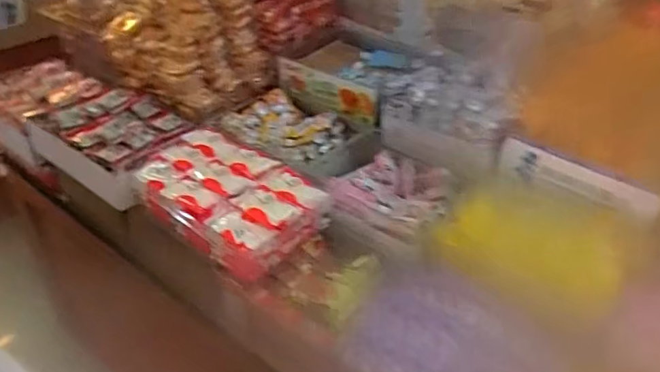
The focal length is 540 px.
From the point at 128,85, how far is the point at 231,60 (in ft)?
0.849

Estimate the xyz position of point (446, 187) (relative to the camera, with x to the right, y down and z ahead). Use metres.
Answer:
(0.230, 0.002, 1.078)

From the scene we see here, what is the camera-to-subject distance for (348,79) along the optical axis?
4.112ft

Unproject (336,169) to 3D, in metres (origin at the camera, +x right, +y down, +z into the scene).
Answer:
(0.014, -0.036, 1.183)

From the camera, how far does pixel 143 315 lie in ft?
4.329

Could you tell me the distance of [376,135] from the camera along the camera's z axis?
1234 mm

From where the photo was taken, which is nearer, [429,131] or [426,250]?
[426,250]

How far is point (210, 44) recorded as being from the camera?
3.943ft

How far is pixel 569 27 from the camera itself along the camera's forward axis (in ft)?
4.208

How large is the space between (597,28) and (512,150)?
0.470 meters

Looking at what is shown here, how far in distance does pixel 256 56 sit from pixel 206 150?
0.938 ft

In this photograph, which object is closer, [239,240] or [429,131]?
[239,240]

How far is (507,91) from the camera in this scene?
1.073 metres

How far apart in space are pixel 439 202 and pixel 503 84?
27.0 cm

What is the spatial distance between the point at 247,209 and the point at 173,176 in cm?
18.3

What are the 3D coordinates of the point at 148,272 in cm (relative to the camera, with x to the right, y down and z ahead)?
(-42.0, 20.1, 126.0)

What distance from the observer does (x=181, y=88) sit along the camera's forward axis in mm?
1186

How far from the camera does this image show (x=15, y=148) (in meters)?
1.310

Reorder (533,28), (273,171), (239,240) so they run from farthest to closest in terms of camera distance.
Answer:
(533,28) > (273,171) > (239,240)

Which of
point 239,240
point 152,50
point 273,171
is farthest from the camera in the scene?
point 152,50

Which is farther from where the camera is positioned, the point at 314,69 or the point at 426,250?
the point at 314,69

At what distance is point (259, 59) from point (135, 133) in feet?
1.076

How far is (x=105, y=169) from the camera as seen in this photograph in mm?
1063
